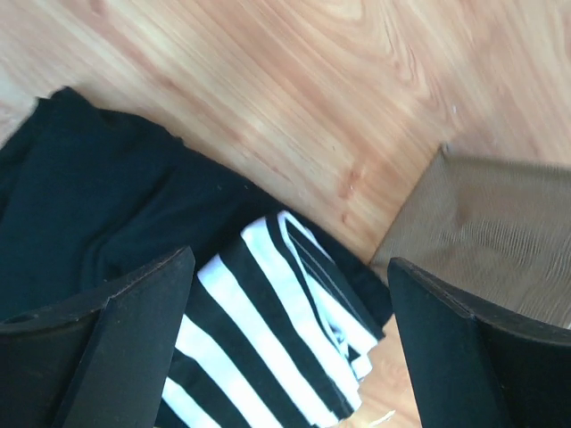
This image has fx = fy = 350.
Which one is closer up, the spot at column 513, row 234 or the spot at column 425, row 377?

The spot at column 425, row 377.

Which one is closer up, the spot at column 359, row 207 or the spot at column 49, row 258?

The spot at column 49, row 258.

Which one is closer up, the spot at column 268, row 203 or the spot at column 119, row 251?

The spot at column 119, row 251.

